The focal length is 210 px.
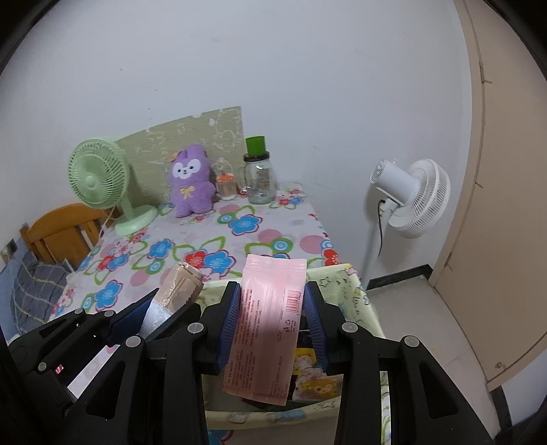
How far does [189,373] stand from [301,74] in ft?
2.367

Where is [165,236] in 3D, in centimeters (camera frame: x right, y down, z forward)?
(-28.5, 0.3, 51.7)

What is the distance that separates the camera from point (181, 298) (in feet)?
0.401

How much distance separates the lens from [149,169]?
63.1cm

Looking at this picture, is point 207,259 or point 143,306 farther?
point 207,259

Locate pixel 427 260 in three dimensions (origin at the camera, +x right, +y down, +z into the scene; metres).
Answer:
(0.986, 0.161, 1.061)

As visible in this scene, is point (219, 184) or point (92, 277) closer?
point (92, 277)

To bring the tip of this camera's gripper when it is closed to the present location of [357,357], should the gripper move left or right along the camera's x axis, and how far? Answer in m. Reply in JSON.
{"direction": "right", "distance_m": 0.028}

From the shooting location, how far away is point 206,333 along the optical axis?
75 millimetres

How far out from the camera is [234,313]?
0.100m

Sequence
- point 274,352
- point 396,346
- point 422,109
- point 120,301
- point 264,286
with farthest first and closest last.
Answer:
point 422,109
point 120,301
point 264,286
point 274,352
point 396,346

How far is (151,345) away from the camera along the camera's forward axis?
0.220 ft

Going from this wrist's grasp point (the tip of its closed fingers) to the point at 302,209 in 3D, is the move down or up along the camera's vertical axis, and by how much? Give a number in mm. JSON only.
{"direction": "up", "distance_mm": 104}

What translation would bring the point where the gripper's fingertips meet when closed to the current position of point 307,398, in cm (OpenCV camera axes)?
(3.3, 11.9, 2.4)

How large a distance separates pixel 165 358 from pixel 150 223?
638 millimetres

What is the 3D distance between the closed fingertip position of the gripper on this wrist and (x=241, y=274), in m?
0.257

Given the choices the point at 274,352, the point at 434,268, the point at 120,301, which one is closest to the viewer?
the point at 274,352

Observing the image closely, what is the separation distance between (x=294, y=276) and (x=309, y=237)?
33.1 cm

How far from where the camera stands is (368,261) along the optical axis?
929 millimetres

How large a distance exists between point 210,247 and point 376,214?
0.704 metres

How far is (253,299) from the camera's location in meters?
0.118

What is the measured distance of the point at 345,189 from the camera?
75.1cm

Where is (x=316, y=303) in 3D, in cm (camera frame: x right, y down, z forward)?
(2.2, 3.3, 9.6)

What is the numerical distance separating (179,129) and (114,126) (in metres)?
0.271

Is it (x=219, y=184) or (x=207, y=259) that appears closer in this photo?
(x=207, y=259)

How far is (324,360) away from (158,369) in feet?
0.211

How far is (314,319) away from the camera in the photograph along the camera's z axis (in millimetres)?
89
